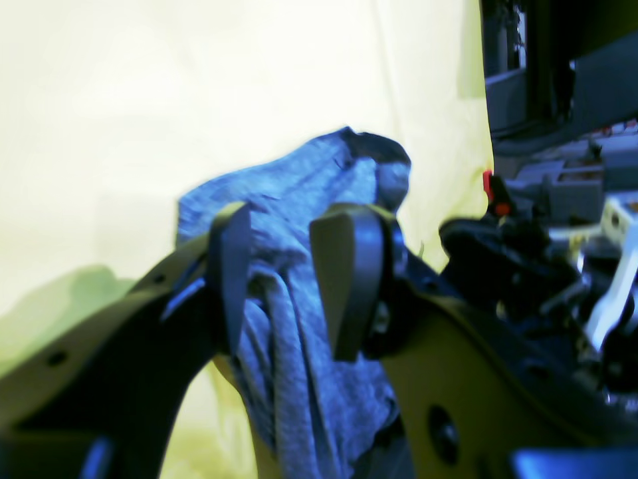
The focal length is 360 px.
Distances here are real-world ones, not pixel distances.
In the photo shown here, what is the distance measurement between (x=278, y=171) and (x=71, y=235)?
13.4cm

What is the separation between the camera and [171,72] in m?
0.195

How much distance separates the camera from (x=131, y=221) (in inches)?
7.09

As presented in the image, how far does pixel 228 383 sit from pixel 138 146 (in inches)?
5.81

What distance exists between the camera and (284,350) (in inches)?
8.91

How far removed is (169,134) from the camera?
196 millimetres

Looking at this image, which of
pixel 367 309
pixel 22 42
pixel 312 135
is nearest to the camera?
pixel 367 309

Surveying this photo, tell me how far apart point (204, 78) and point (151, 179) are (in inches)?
2.80

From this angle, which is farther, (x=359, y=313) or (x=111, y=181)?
(x=111, y=181)

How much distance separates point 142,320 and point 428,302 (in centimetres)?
5.8

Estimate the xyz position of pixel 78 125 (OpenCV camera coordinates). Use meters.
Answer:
(-0.110, -0.052, 0.159)

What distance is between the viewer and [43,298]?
150 millimetres

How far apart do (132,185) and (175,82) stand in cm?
6.4

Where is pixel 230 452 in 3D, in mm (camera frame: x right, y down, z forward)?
(-56, 134, 222)

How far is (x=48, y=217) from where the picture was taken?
0.151 m

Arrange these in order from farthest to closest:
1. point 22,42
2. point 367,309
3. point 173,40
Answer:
point 173,40
point 22,42
point 367,309

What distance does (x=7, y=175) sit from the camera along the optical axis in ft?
0.457

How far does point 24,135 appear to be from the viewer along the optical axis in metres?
0.143

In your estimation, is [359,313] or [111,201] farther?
[111,201]

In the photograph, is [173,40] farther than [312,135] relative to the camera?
No

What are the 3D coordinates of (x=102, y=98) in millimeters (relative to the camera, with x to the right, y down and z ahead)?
(-104, -67, 167)

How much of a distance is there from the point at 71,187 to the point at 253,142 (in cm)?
11.7

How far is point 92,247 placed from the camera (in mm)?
166
